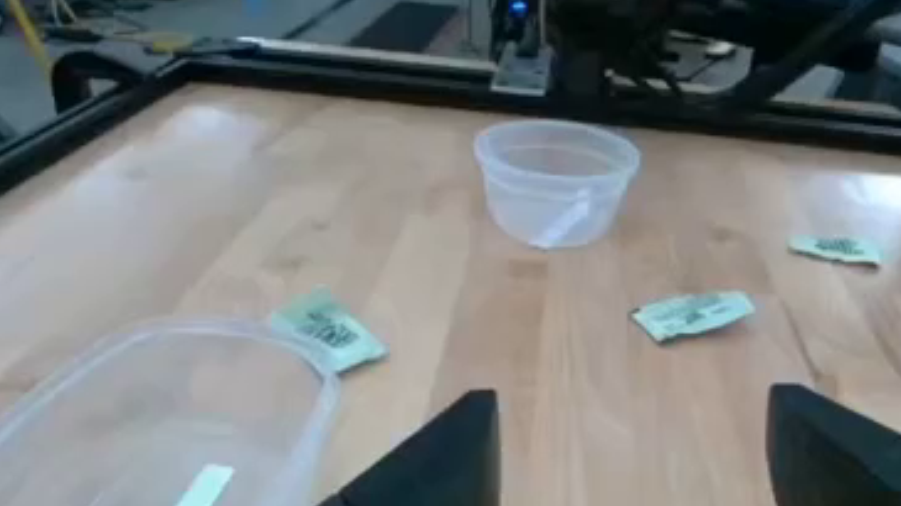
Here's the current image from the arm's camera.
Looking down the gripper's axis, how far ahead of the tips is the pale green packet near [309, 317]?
289 mm
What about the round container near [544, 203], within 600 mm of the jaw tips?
yes
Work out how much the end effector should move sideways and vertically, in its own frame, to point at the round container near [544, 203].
18 mm left, then 75 mm down
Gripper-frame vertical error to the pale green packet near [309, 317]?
110 mm down
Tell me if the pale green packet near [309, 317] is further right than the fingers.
no
